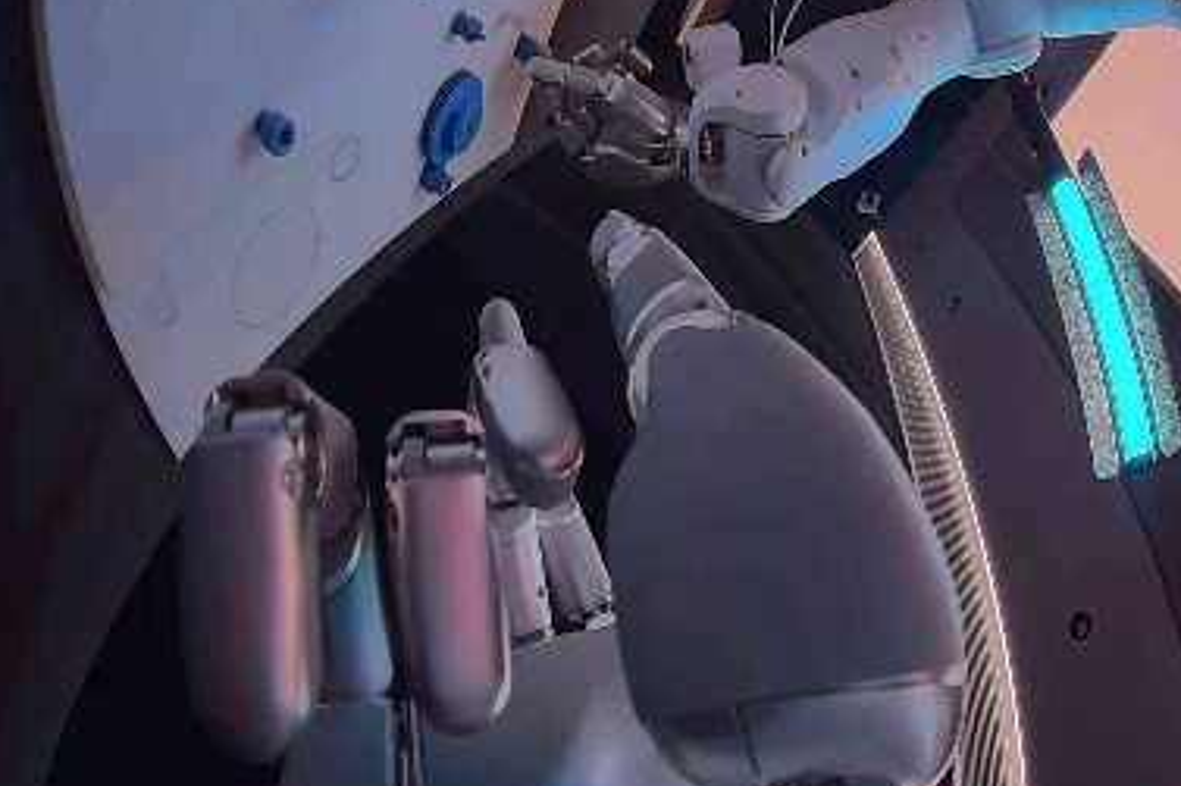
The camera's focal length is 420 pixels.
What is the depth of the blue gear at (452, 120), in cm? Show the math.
True span ~ 7.4 cm
Edge pixels: (420, 184), (474, 77)
Apparent span = sqrt((474 - 420)**2 + (184 - 77)**2) = 120 px
Distance from the camera = focal length * true span / apparent span = 420 * 7.4 / 120 = 25.9 cm
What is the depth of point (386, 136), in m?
0.218
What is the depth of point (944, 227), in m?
1.912
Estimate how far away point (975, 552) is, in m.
1.062
